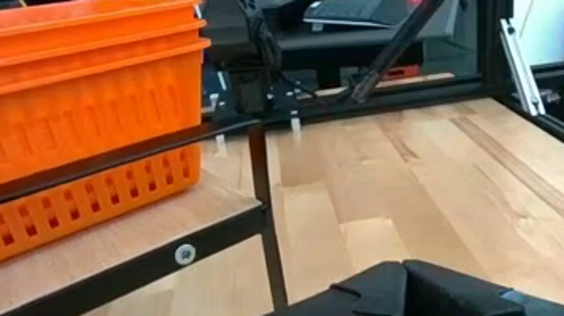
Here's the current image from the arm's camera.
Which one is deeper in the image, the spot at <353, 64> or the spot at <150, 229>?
The spot at <353, 64>.

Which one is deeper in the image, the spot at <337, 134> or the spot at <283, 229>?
The spot at <337, 134>.

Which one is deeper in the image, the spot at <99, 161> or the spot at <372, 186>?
The spot at <372, 186>.

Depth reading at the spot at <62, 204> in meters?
0.192 m.

